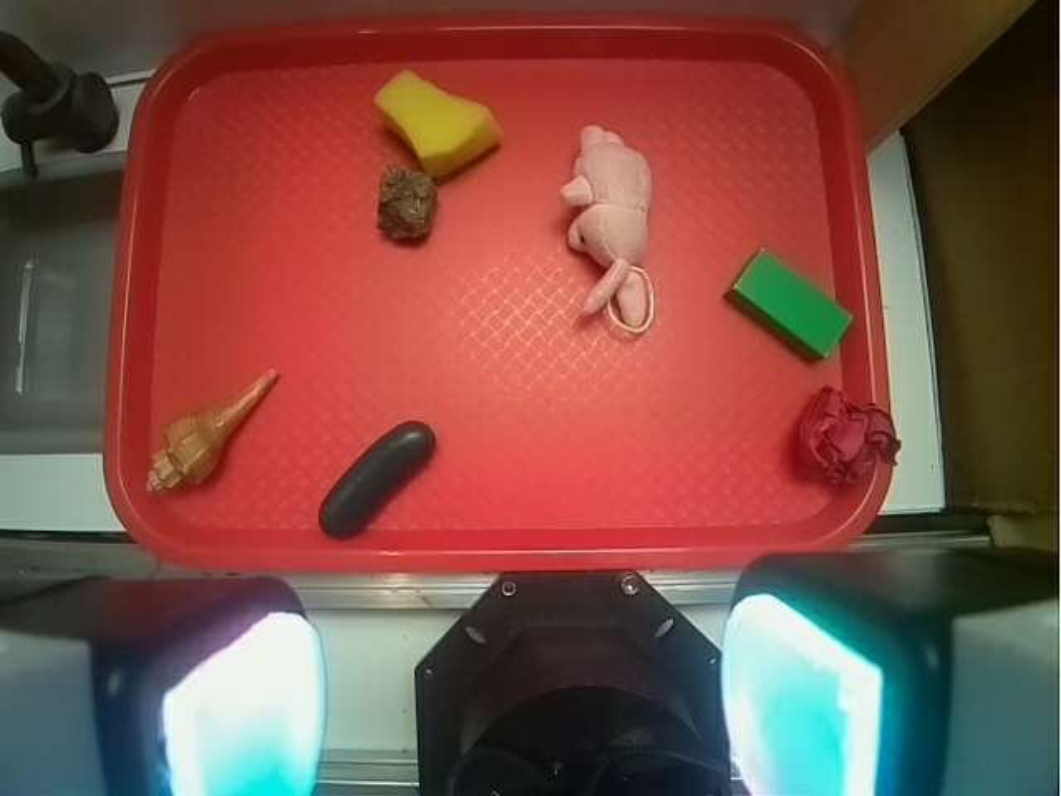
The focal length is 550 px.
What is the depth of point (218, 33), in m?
0.31
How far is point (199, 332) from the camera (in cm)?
31.0
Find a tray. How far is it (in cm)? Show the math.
Location: (599, 448)
Edges: (115, 293), (877, 293)
Apparent size = 877 - 115 = 762 px
True size ≈ 43.2 cm
Distance from the camera = focal length × true size / apparent size = 550 × 43.2 / 762 = 31.2 cm
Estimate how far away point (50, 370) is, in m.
0.32
